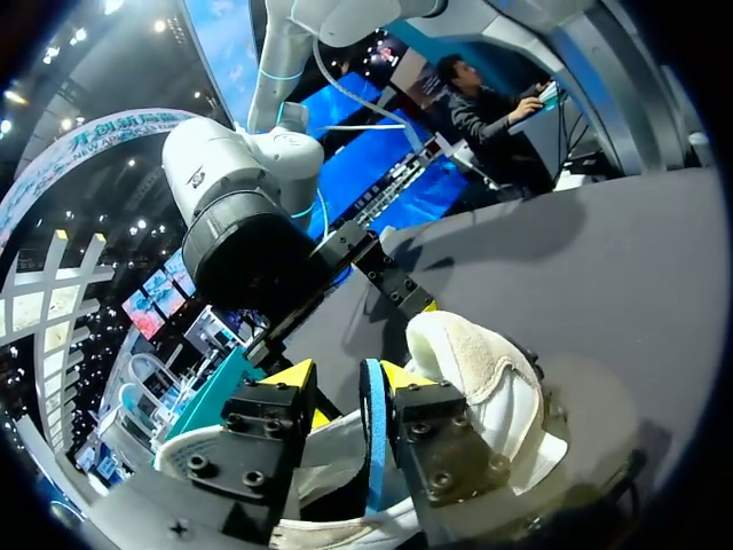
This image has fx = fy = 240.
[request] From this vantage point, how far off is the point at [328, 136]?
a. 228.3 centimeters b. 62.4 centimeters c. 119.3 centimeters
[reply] a.
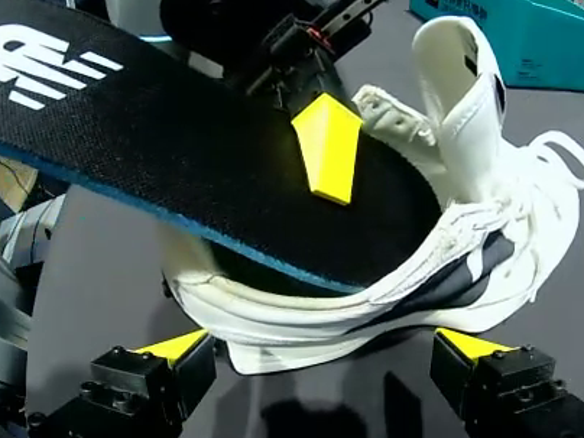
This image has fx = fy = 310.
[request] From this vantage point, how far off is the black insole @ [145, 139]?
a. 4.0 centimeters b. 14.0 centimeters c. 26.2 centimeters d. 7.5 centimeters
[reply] d.
